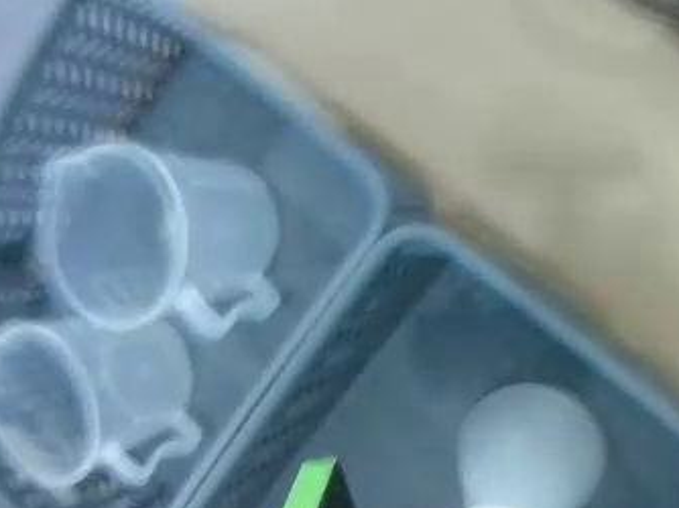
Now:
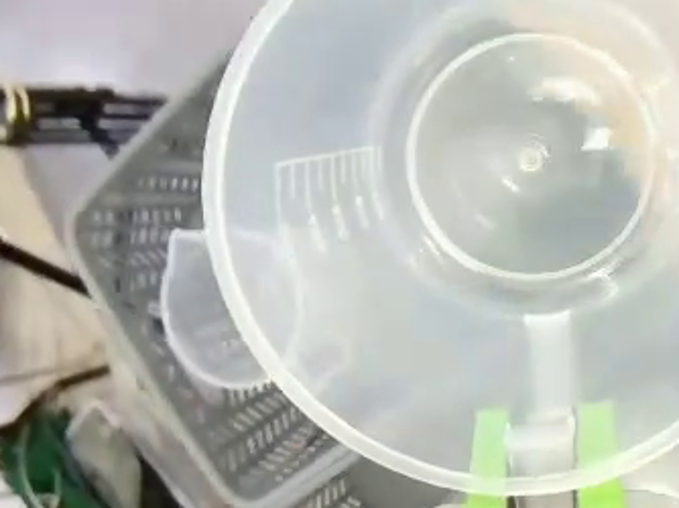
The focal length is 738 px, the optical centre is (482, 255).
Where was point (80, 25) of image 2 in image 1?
out of view
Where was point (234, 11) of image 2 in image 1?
hidden
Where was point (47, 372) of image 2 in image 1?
out of view
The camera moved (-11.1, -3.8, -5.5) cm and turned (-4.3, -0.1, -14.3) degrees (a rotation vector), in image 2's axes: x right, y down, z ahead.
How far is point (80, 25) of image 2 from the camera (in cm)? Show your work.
Match in image 1: out of view, so can't triangulate
Depth by eye ~ 162.1 cm
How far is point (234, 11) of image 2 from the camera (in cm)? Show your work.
Match in image 1: hidden, so can't triangulate
Depth by eye ~ 152.2 cm
